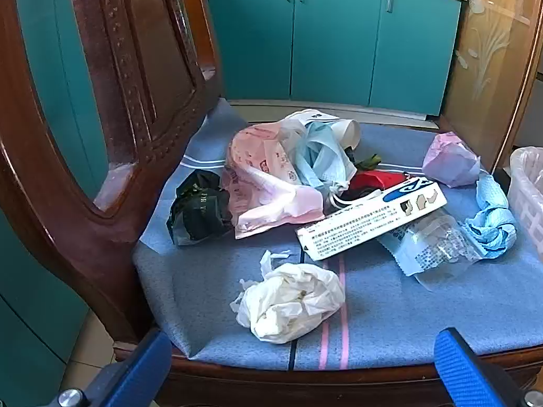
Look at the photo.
**Question:** Should the photographer's focus distance for the crumpled white tissue wad at (291, 303) be set nearer or farther compared with that for the pink-purple wad at (450, 161)? Format: JSON
**Answer:** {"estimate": "nearer"}

**Question:** Say the light blue cloth at (489, 213) is blown rightward. Does it drift toward the middle or the edge of the image? Format: JSON
**Answer:** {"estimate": "the edge"}

**Question:** If only the right half of the picture were blacked out, would the pink-purple wad at (450, 161) be mostly blacked out too? Format: JSON
**Answer:** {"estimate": "yes"}

